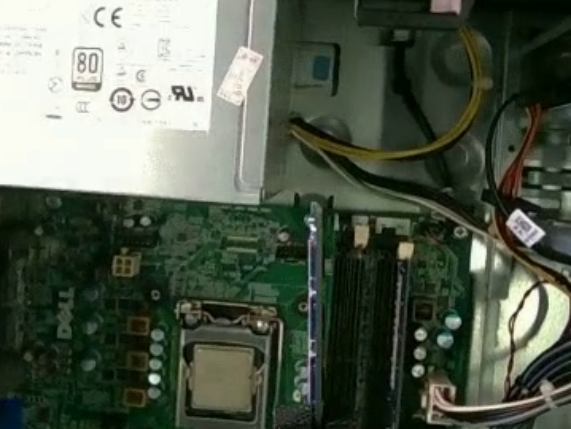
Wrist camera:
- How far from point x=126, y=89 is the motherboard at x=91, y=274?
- 0.171 m
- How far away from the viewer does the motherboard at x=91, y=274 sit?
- 0.321 m
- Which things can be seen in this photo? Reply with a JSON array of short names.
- ["power supply", "motherboard", "cpu", "processor socket", "memory modules", "memory slots", "cables", "metal case"]
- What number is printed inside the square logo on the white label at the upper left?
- The square logo has the number 80 printed in it.
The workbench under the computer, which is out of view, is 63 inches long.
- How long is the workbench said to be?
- 63 inches
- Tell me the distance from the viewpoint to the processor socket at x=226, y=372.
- 0.315 m
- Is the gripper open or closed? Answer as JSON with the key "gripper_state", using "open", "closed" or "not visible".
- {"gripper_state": "not visible"}
